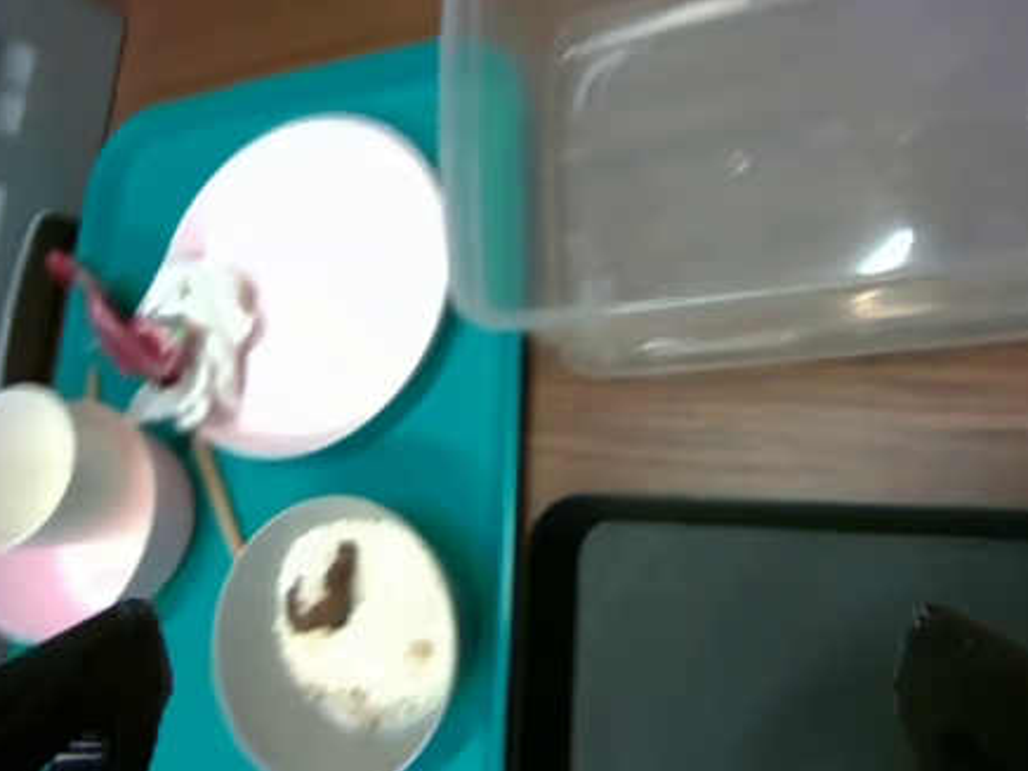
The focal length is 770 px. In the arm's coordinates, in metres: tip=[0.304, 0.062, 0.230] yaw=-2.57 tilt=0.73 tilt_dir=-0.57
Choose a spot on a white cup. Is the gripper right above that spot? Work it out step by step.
White cup: pixel (41, 468)
Where the gripper would land: (733, 569)
Offset right in the image ≈ -0.308 m
Offset up in the image ≈ 0.041 m
Image right, in the arm's axes = (cos(yaw), sin(yaw)) = (cos(-2.57), sin(-2.57)) = (-0.841, -0.541)
Image up, in the arm's axes = (-sin(yaw), cos(yaw)) = (0.541, -0.841)
Move = offset right × image right + offset up × image up = -0.308 × (-0.841, -0.541) + 0.041 × (0.541, -0.841) = (0.281, 0.132) m
Target = tip + move = (0.304, 0.062) + (0.281, 0.132) = (0.585, 0.194) m
Length of the move = √(0.281² + 0.132²) = 0.310 m
Lined up (within 0.02 m)? 0.310 ≥ 0.02, so no
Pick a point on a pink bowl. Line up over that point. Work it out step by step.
Pink bowl: pixel (41, 588)
Where the gripper would land: (733, 569)
Offset right in the image ≈ -0.355 m
Offset up in the image ≈ -0.018 m
Image right, in the arm's axes = (cos(yaw), sin(yaw)) = (cos(-2.57), sin(-2.57)) = (-0.841, -0.541)
Image up, in the arm's axes = (-sin(yaw), cos(yaw)) = (0.541, -0.841)
Move = offset right × image right + offset up × image up = -0.355 × (-0.841, -0.541) + (-0.018) × (0.541, -0.841) = (0.289, 0.207) m
Target = tip + move = (0.304, 0.062) + (0.289, 0.207) = (0.593, 0.269) m
Length of the move = √(0.289² + 0.207²) = 0.355 m
Lined up before the move (within 0.02 m)? 0.355 ≥ 0.02, so no
